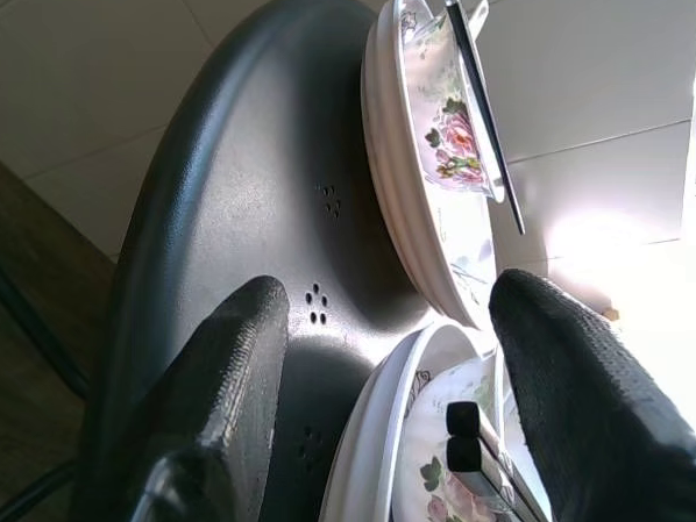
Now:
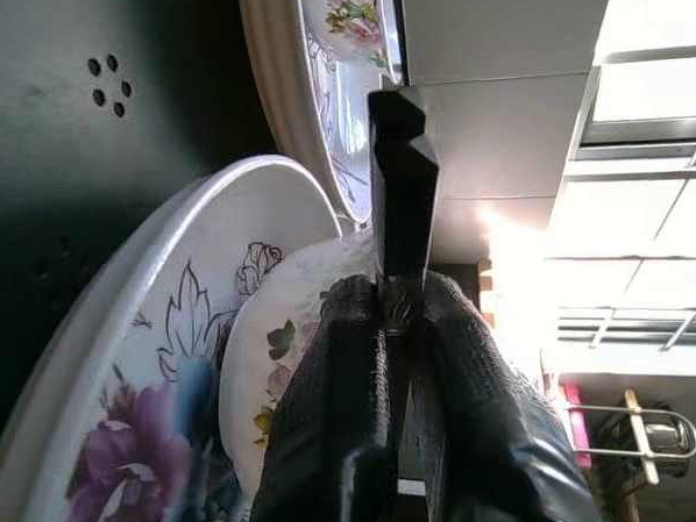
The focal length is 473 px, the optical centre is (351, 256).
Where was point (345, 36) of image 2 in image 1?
[454, 179]
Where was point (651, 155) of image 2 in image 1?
out of view
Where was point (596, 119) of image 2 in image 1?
out of view
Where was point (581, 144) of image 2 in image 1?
out of view
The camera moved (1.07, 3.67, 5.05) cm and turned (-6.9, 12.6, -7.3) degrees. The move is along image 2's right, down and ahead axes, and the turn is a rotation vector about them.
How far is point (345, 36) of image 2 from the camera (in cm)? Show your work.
Match in image 1: (454, 179)
Lens distortion: small
Without the rotation = (454, 179) rotated by (6.9, -12.6, 7.3) degrees = (362, 129)
Disparity in y = 129 - 36 = 93 px
Pixels from centre = 129 - 256 = -127 px
Depth = (focal length × move down - pixels from centre × move ahead) / disparity = (473 × 3.67 - (-127) × 5.05) / 93 = (1735.91 - (-641.35)) / 93 = 2377.26 / 93 = 25.6 cm
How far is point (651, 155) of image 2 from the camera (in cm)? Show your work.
Match in image 1: out of view, so can't triangulate
Estimated depth ≈ 95.7 cm
